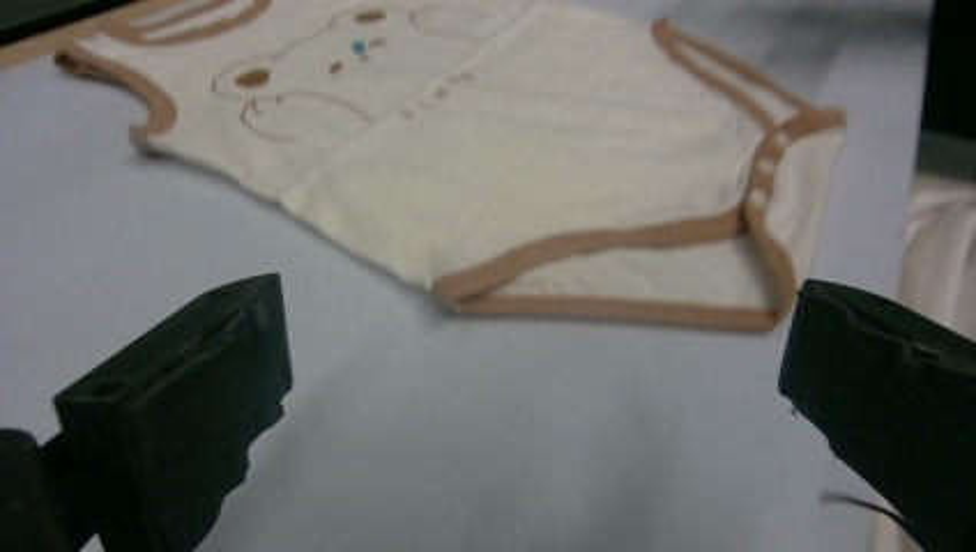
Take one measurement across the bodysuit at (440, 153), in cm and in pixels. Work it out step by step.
Actual size ≈ 35.1 cm
Edges: (130, 135), (828, 177)
Size in pixels = √((828 − 130)² + (177 − 135)²) = 699 px
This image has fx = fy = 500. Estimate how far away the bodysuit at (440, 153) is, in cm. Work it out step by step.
Depth = focal length × actual size ÷ size in pixels = 500 × 35.1 ÷ 699 = 25.1 cm
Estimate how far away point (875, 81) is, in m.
0.30
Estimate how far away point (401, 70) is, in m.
0.31
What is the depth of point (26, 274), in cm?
20.0
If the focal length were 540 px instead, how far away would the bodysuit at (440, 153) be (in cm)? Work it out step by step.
Depth = focal length × actual size ÷ size in pixels = 540 × 35.1 ÷ 699 = 27.1 cm
